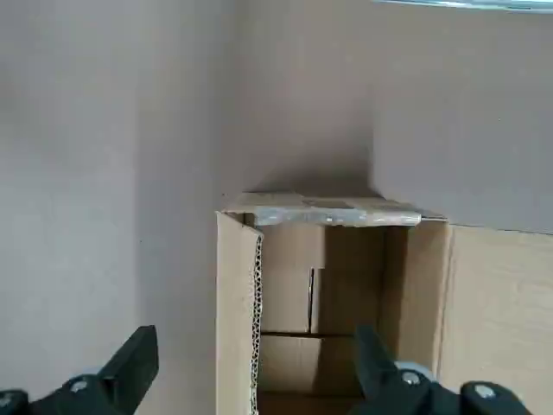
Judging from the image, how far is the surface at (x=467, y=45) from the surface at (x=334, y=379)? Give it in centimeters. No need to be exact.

57 cm

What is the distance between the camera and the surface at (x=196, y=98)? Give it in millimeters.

512 mm

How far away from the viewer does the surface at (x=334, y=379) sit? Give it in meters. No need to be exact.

0.56 m

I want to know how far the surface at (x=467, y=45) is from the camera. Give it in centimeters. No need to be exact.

50 cm

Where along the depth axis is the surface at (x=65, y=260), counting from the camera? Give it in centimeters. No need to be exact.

54 cm

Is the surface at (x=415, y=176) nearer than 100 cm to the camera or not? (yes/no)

Yes

